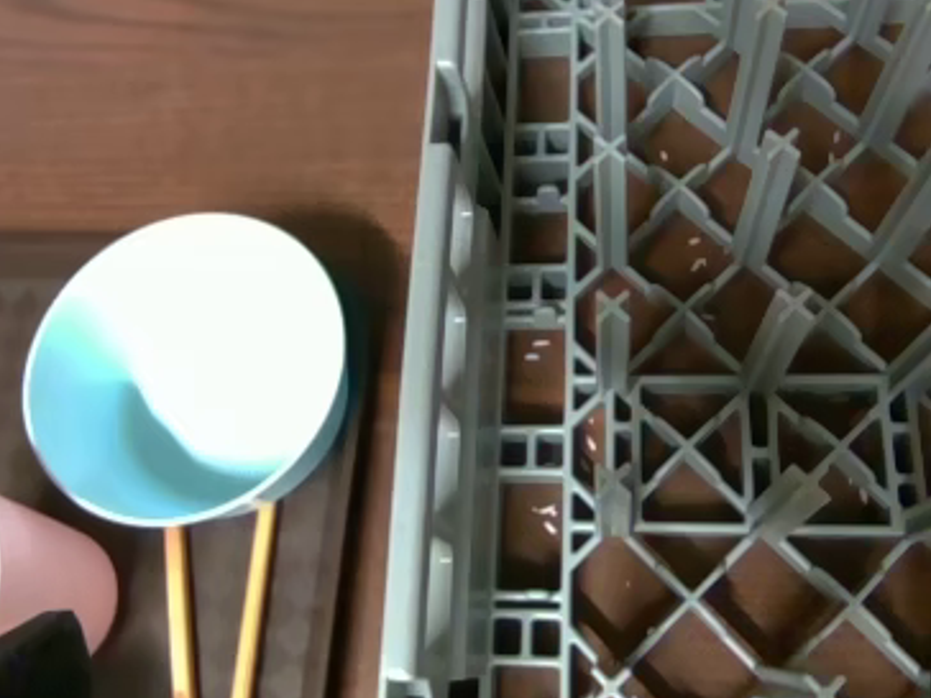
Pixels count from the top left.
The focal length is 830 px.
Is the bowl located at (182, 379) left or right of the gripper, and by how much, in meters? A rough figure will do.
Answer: Seen from the wrist camera, the bowl located at (182, 379) is offset from the fingertips by 0.14 m left.
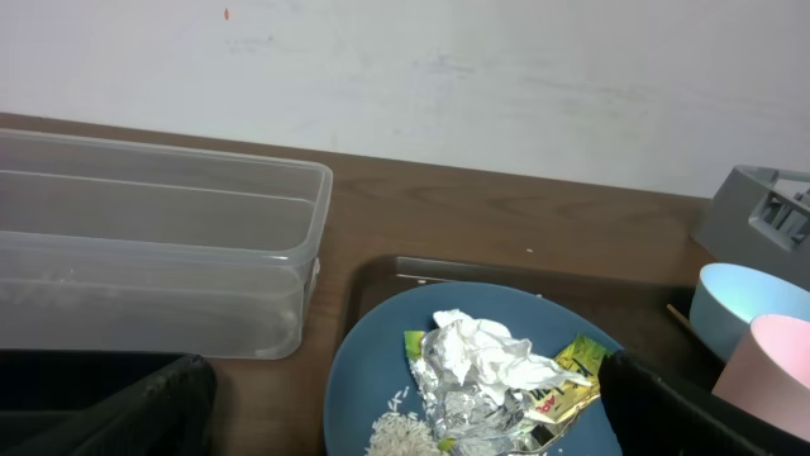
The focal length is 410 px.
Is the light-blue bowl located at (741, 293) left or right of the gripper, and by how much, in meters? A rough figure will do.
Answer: Seen from the wrist camera, the light-blue bowl located at (741, 293) is offset from the fingertips by 0.32 m right.
